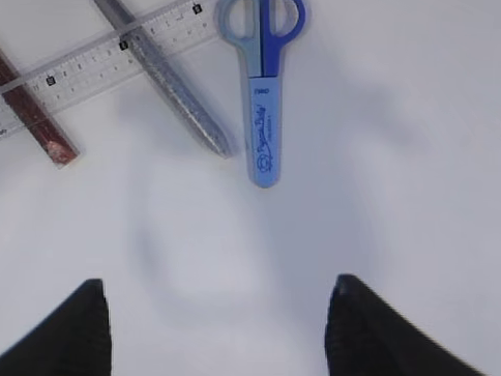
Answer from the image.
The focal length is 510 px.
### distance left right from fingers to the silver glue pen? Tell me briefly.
Something like 3.8 cm to the left.

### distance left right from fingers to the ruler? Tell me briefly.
Something like 6.8 cm to the left.

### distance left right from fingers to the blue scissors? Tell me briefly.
Something like 3.3 cm to the right.

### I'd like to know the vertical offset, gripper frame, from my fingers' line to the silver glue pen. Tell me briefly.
Should be 1.9 cm up.

